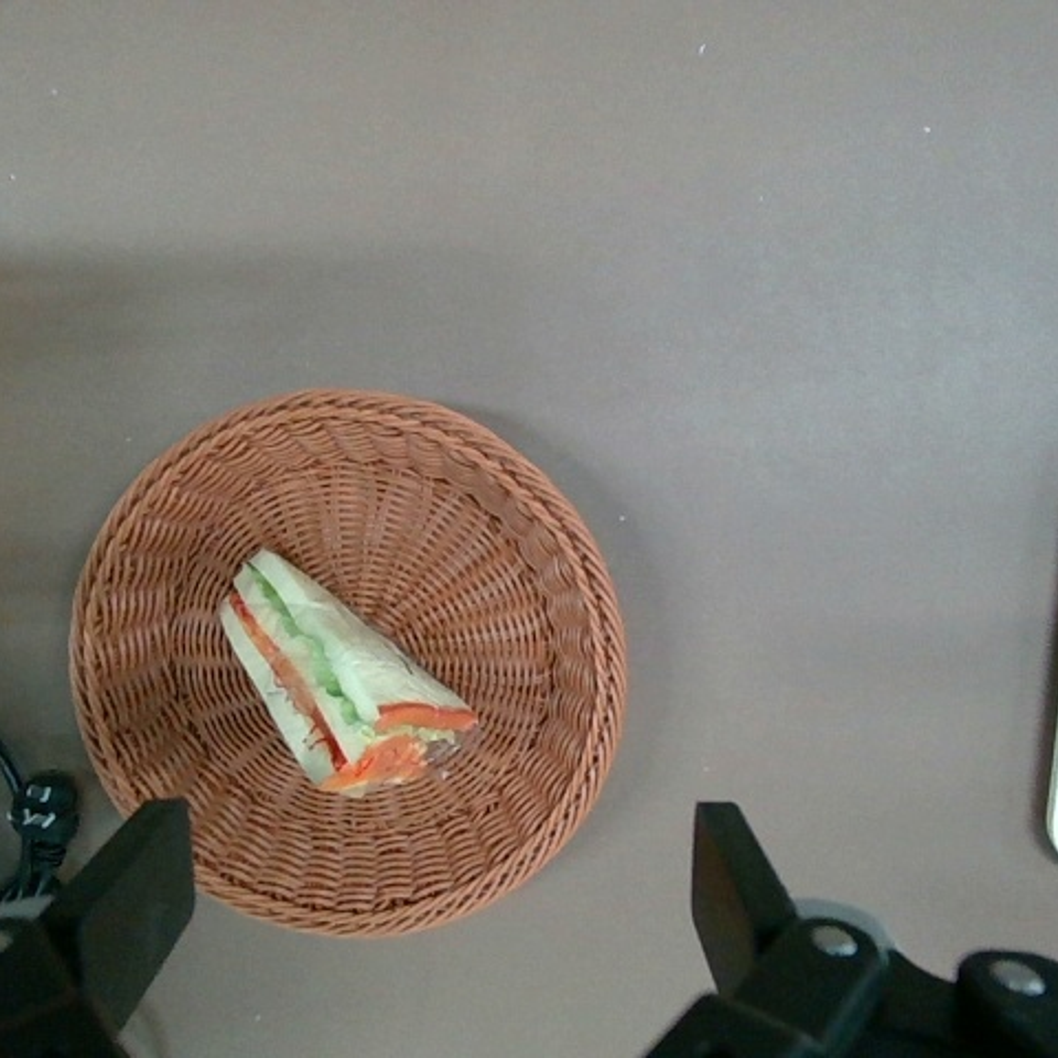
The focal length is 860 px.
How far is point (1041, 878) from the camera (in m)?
0.50
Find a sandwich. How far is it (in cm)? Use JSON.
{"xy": [338, 702], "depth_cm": 37.9}
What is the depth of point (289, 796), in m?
0.49
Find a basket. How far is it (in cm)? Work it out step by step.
Pixel: (488, 554)
Opposite edges: (148, 468), (557, 854)
Span in pixels = √((557 - 148)² + (854 - 468)²) = 562 px
Actual span ≈ 29.0 cm
Distance from the camera = focal length × actual span / span in pixels = 860 × 29.0 / 562 = 44.4 cm
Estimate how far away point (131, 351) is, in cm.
48.0
